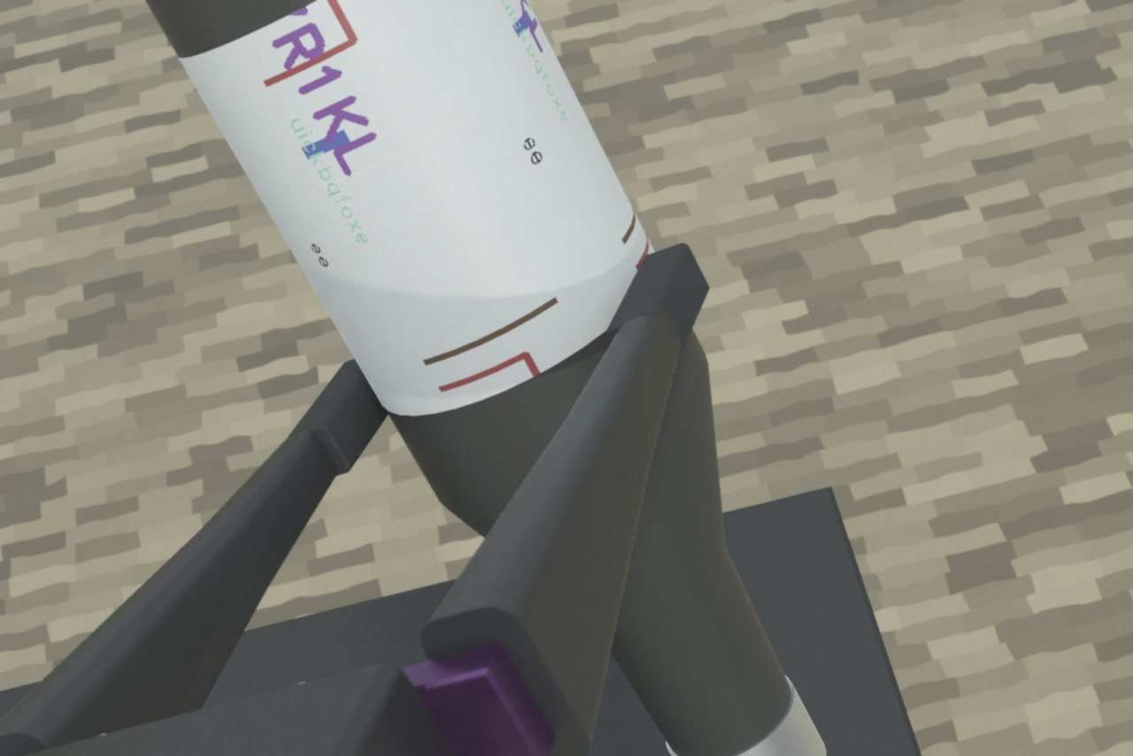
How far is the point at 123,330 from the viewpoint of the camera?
1.650 metres

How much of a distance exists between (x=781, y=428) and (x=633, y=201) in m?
0.277

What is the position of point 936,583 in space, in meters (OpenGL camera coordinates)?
(0.300, -0.167, -1.446)

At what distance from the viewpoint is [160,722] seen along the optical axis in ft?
0.766

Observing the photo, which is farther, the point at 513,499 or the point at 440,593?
the point at 440,593

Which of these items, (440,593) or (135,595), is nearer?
(135,595)

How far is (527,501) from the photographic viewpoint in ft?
0.807

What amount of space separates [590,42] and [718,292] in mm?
323

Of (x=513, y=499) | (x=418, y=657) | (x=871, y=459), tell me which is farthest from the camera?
(x=871, y=459)

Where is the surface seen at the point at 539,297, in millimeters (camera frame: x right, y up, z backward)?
(-5, 14, -312)

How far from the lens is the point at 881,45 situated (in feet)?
5.663

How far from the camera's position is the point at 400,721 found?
21.5cm

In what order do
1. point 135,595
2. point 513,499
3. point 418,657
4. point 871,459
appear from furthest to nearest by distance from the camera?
point 871,459 > point 418,657 > point 135,595 > point 513,499

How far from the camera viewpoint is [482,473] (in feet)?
1.071

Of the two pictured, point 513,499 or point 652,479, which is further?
point 652,479

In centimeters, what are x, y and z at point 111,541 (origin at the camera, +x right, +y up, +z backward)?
(-39.5, -14.2, -154.2)

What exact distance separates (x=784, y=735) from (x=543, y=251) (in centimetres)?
12.1

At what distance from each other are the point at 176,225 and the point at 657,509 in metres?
1.435

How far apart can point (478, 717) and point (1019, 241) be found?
4.763 feet

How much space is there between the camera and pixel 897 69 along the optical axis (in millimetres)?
1710

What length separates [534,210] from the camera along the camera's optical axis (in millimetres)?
309

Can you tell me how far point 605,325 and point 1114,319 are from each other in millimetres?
1319

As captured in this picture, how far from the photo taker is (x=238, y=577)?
30.0 cm
